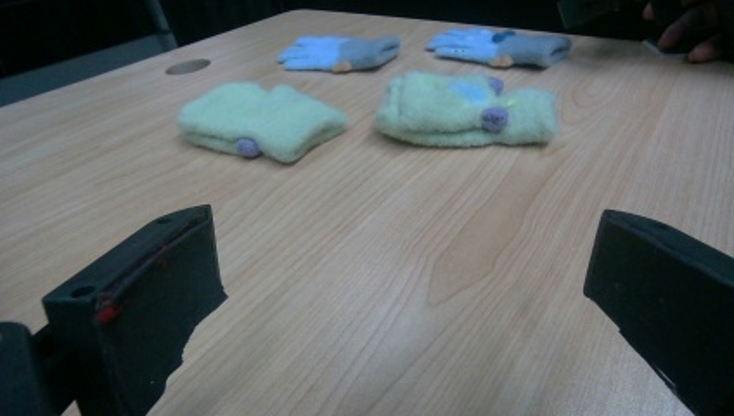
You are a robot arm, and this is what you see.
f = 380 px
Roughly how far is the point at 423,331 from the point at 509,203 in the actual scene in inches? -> 4
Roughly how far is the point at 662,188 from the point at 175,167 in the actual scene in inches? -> 11
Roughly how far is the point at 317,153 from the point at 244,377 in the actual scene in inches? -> 6
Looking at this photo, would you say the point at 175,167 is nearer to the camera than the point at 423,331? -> nope
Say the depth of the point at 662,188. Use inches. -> 8
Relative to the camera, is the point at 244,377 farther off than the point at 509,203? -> nope
